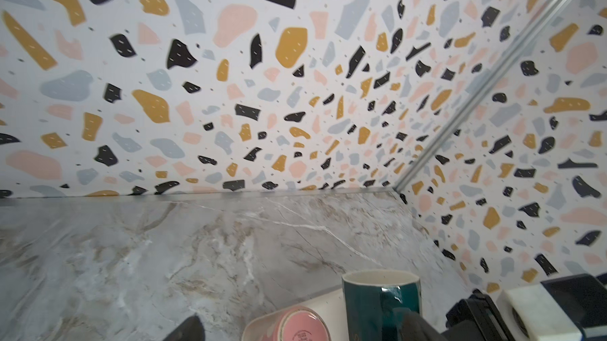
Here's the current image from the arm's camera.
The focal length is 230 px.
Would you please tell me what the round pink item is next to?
The round pink item is next to a dark teal cup-like item.
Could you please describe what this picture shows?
A marbled grey countertop with a dark teal cup-like item and a round pink item near the bottom edge, in front of walls covered in a colourful terrazzo pattern.
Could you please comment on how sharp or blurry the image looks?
Somewhat soft and slightly blurry.
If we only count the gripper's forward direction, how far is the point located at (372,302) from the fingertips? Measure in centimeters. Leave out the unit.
9.6
